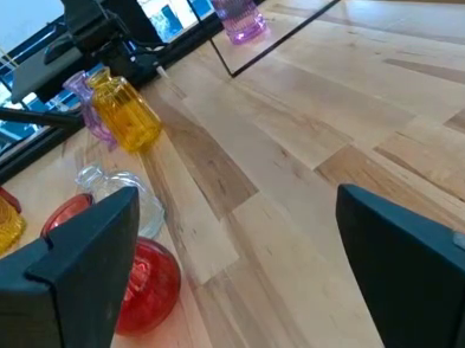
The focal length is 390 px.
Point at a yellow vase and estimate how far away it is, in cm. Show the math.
Pixel: (129, 117)
Opposite edges: (97, 72), (149, 145)
Apparent size = √((149 − 97)² + (145 − 72)²) = 90 px
True size ≈ 11.7 cm
Distance from the camera = focal length × true size ÷ apparent size = 390 × 11.7 ÷ 90 = 50.7 cm
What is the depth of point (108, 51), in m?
0.69
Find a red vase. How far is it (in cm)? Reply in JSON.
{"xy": [153, 289], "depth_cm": 26.6}
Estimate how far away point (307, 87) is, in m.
0.42
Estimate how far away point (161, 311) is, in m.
0.27
